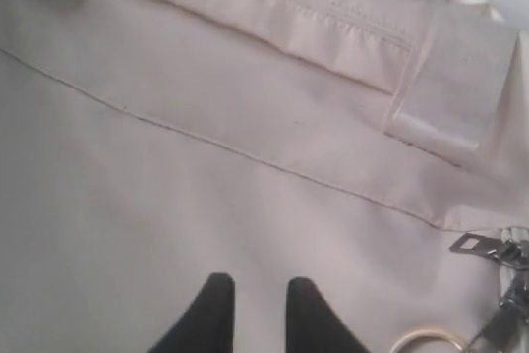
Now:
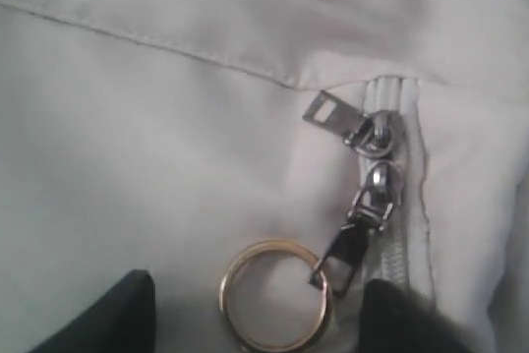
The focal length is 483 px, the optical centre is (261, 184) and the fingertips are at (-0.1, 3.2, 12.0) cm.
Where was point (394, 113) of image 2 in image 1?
out of view
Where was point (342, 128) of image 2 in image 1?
[488, 251]
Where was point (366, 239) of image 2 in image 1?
[514, 325]
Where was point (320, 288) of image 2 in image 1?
out of view
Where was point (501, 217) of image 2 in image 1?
out of view
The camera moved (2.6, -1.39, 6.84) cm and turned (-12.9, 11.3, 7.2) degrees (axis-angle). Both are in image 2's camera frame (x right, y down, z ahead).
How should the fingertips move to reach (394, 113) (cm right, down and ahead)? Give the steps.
Same point in image 1: out of view, so can't triangulate
Depth ≈ 12.5 cm
Right of the camera = (x − centre x) × depth / focal length = (394 − 261) × 12.5 / 483 = 3.4 cm
Down from the camera = (y − centre y) × depth / focal length = (113 − 184) × 12.5 / 483 = -1.8 cm
Offset = (right, down, depth) − fingertips = (3.4, -1.8, 12.5) − (-0.1, 3.2, 12.0) = (3.5, -5.0, 0.5) cm
Is that point where the fingertips would close? no
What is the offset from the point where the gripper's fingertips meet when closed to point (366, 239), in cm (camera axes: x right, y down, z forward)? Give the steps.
Same point in image 1: (514, 325)
Lens distortion: small
Without the rotation = (514, 325) rotated by (12.9, -11.3, -7.2) degrees = (404, 183)
Disparity in y = 183 − 239 = -56 px
Pixels from centre = 183 − 184 = -1 px
Depth = (focal length × move down − pixels from centre × move ahead) / disparity = (483 × (-1.39) − (-1) × 6.84) / (-56) = (-671.37 − (-6.84)) / (-56) = -664.53 / (-56) = 11.9 cm
Right of the camera = (x − centre x) × depth / focal length = (366 − 261) × 11.9 / 483 = 2.6 cm
Down from the camera = (y − centre y) × depth / focal length = (239 − 184) × 11.9 / 483 = 1.4 cm
Offset = (right, down, depth) − fingertips = (2.6, 1.4, 11.9) − (-0.1, 3.2, 12.0) = (2.7, -1.8, -0.1) cm
Is that point where the fingertips would close? no
